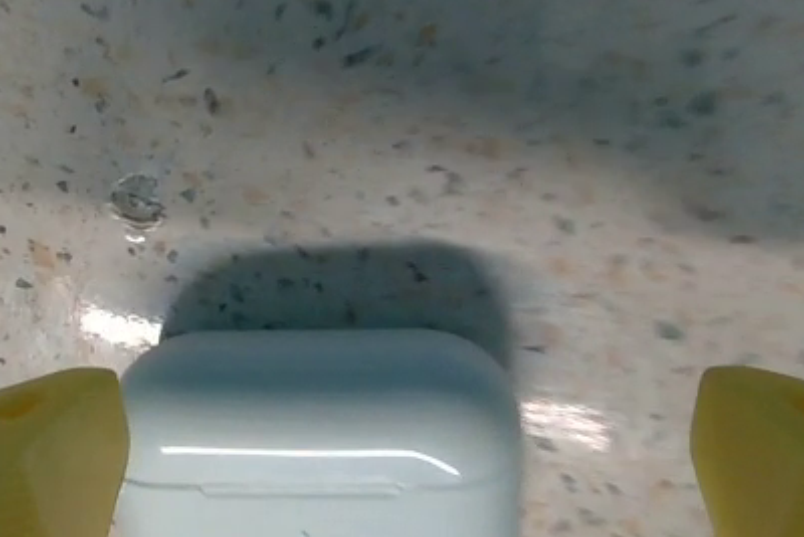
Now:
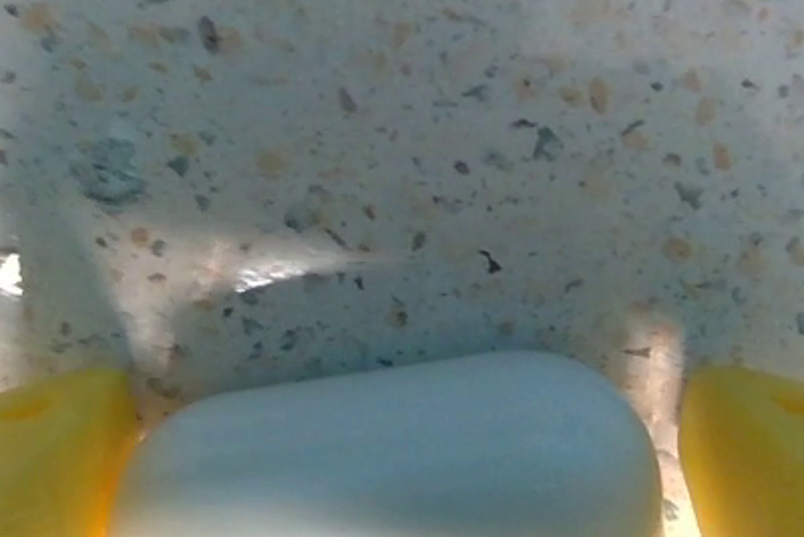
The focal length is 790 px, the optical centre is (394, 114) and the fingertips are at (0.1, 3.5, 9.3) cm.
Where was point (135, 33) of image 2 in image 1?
[160, 99]
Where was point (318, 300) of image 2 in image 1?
[289, 299]
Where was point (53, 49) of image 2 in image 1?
[103, 110]
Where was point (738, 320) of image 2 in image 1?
[610, 325]
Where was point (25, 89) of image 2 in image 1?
[82, 138]
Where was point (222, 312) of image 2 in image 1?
[218, 307]
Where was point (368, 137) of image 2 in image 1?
[324, 177]
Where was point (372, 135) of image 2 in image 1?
[327, 175]
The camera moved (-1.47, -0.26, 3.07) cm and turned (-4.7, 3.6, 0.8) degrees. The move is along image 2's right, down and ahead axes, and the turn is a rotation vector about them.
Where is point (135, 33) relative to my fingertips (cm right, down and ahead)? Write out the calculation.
In image 1: (160, 99)
Lens distortion: small
Corrected for the turn = (160, 99) rotated by (4.7, -3.6, -0.8) degrees = (103, 37)
Parallax in x = 103 − 135 = -32 px
Pixels from centre = 103 − 394 = -291 px
Depth = (focal length × move right − pixels from centre × move ahead) ÷ parallax = (790 × (-1.47) − (-291) × 3.07) ÷ (-32) = (-1161.3 − (-893.37)) ÷ (-32) = -267.93 ÷ (-32) = 8.4 cm
Right of the camera = (x − centre x) × depth ÷ focal length = (135 − 394) × 8.4 ÷ 790 = -2.8 cm
Down from the camera = (y − centre y) × depth ÷ focal length = (33 − 114) × 8.4 ÷ 790 = -0.9 cm
From the fingertips = (right, down, depth) − fingertips = (-2.8, -0.9, 8.4) − (0.1, 3.5, 9.3) = (-2.9, -4.4, -0.9) cm
If I closed now, would that point be between the fingertips? no
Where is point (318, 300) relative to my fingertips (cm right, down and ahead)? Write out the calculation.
In image 1: (289, 299)
Lens distortion: small
Corrected for the turn = (289, 299) rotated by (4.7, -3.6, -0.8) degrees = (242, 235)
Parallax in x = 242 − 318 = -76 px
Pixels from centre = 242 − 394 = -152 px
Depth = (focal length × move right − pixels from centre × move ahead) ÷ parallax = (790 × (-1.47) − (-152) × 3.07) ÷ (-76) = (-1161.3 − (-466.64)) ÷ (-76) = -694.66 ÷ (-76) = 9.1 cm
Right of the camera = (x − centre x) × depth ÷ focal length = (318 − 394) × 9.1 ÷ 790 = -0.9 cm
Down from the camera = (y − centre y) × depth ÷ focal length = (300 − 114) × 9.1 ÷ 790 = 2.1 cm
From the fingertips = (right, down, depth) − fingertips = (-0.9, 2.1, 9.1) − (0.1, 3.5, 9.3) = (-1.0, -1.4, -0.2) cm
If I closed now, would that point be between the fingertips? maybe
